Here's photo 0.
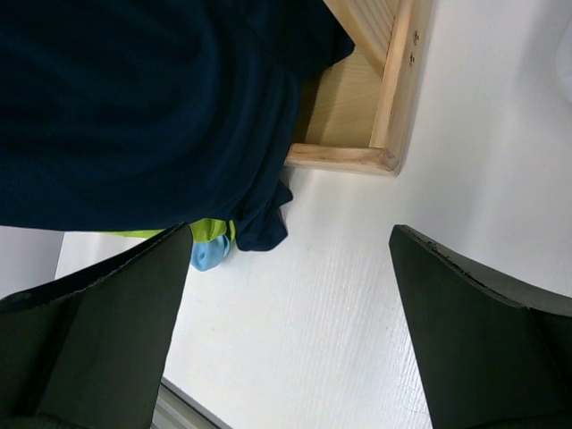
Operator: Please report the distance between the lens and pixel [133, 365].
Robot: About 10 cm
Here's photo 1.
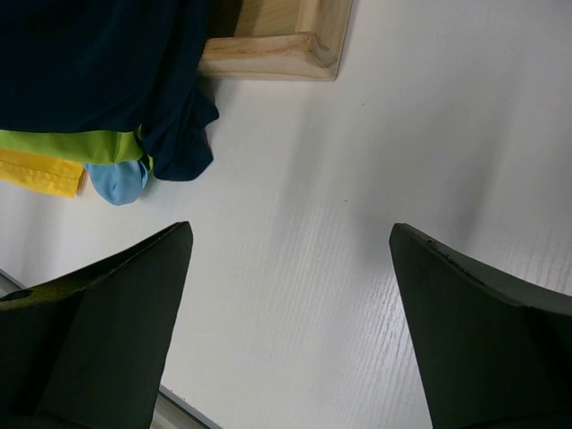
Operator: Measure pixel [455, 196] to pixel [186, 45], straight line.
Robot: About 23 cm
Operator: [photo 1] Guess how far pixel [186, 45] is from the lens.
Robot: About 28 cm
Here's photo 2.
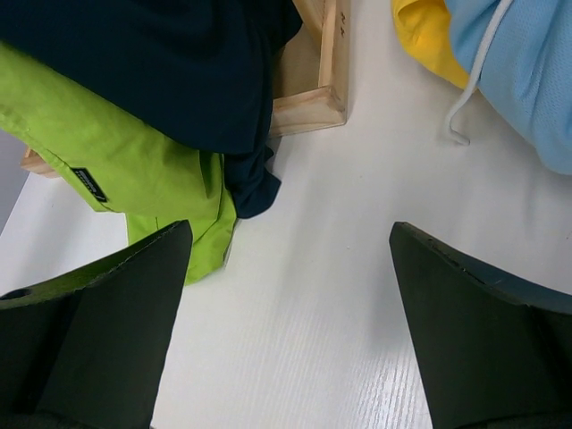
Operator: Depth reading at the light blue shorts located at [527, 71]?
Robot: About 21 cm
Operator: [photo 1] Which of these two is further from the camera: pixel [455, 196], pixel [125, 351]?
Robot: Pixel [455, 196]
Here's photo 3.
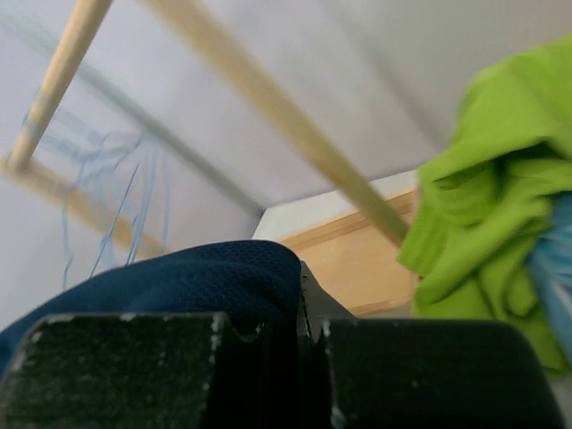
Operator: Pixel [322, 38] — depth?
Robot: About 58 cm
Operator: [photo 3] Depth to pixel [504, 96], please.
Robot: About 29 cm
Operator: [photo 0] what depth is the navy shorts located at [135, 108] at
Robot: About 25 cm
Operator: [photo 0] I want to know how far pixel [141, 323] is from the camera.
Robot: About 11 cm
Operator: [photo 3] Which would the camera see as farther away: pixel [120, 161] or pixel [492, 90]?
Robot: Pixel [120, 161]
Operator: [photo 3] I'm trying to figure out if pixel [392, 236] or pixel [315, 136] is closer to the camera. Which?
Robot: Pixel [315, 136]
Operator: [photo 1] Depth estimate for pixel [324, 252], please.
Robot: About 29 cm
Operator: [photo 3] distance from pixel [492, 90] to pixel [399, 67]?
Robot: About 31 cm
